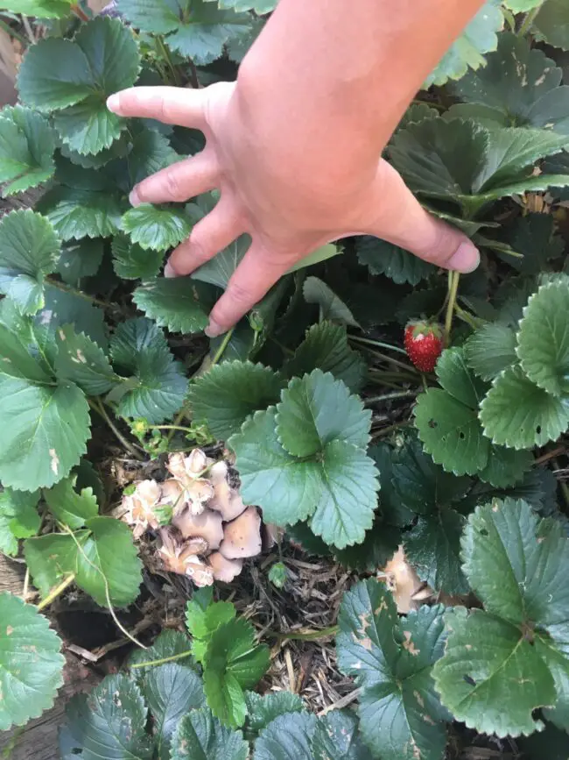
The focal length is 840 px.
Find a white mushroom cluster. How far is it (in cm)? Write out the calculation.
Position in the image: (198, 519)
Opposite edges: (142, 480), (256, 556)
Size in pixels = √((256 − 142)² + (556 − 480)²) = 137 px
Actual size ≈ 6.8 cm
Distance = focal length × actual size / size in pixels = 840 × 6.8 / 137 = 41.7 cm
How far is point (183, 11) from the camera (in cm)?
42.6
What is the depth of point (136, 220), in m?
0.396
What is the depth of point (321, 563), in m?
0.448
